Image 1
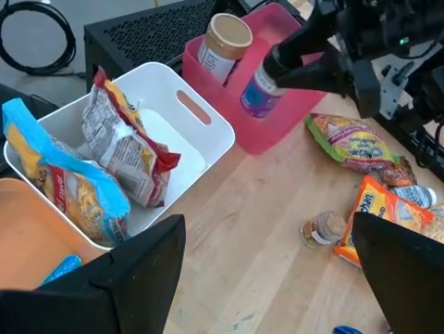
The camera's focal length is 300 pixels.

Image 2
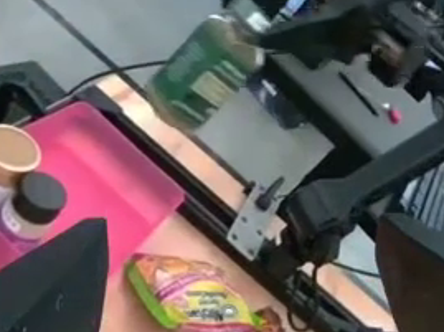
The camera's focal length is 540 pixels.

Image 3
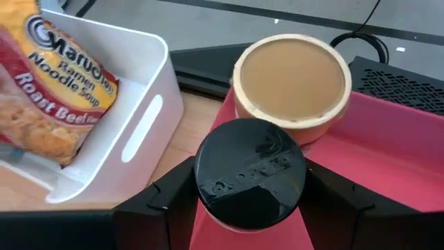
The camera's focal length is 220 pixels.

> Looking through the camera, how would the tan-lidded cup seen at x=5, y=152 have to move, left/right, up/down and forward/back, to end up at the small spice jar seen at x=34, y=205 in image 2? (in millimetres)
Right: 33 millimetres, down: 45 millimetres, back: 24 millimetres.
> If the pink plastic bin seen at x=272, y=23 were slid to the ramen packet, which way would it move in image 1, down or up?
Down.
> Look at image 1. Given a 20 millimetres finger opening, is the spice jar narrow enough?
No.
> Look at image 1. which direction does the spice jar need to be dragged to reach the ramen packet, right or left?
Left.
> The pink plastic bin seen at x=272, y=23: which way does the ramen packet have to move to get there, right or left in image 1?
Right.
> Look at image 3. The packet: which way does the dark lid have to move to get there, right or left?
Left.
